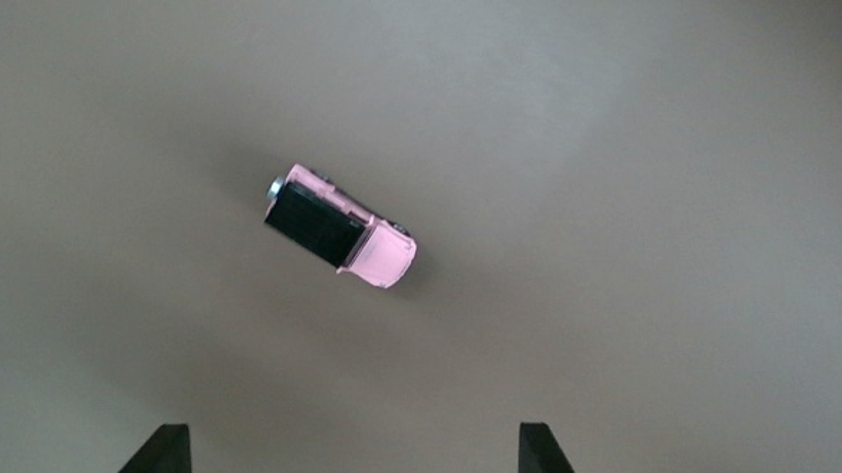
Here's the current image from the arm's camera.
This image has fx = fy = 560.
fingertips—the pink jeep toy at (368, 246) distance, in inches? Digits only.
11.4

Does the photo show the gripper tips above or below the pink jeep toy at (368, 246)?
below

